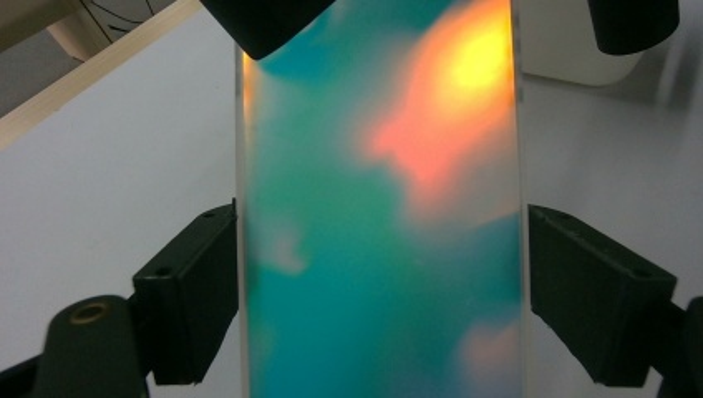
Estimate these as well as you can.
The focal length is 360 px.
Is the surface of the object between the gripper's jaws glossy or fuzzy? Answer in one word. Glossy
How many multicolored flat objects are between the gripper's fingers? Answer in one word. One
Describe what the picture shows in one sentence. A black two-fingered gripper is holding a flat, shiny object with blurry patches of teal, blue, orange and yellow above a pale surface.
Estimate how far from the lens the case at pixel (373, 249) is. About 8.2 cm
Is it the case that pixel (189, 27) is closer to the camera than pixel (302, 93)? Reply YES or NO. NO
